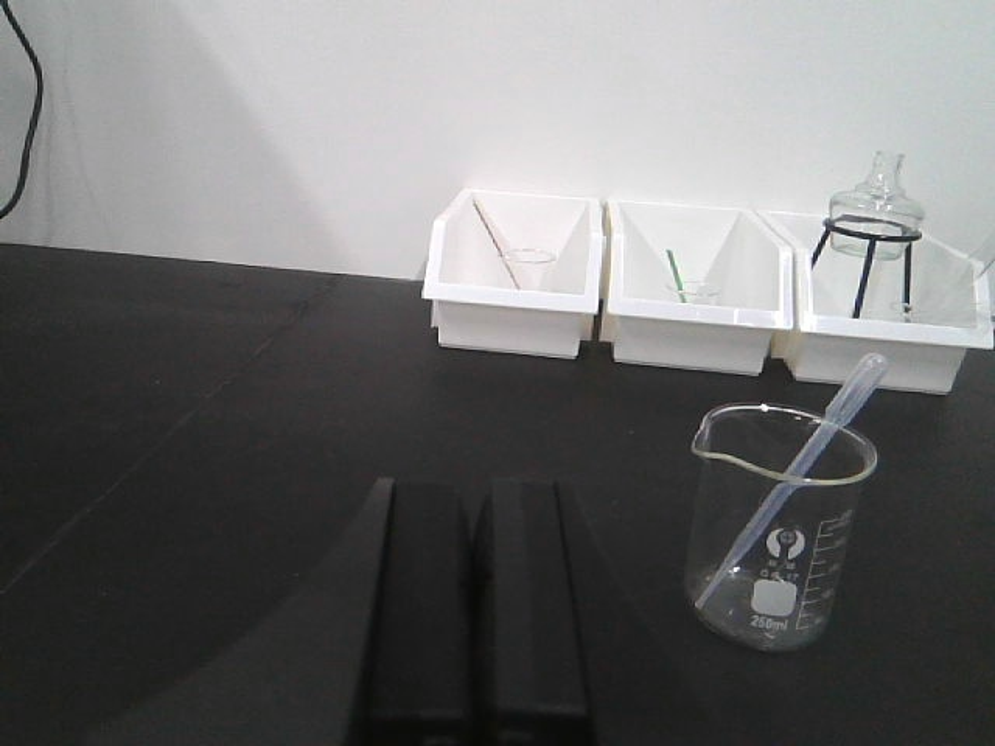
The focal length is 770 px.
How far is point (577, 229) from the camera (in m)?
0.817
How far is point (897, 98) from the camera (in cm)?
79.3
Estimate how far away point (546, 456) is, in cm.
53.2
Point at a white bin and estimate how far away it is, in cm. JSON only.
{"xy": [720, 330], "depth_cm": 67.5}
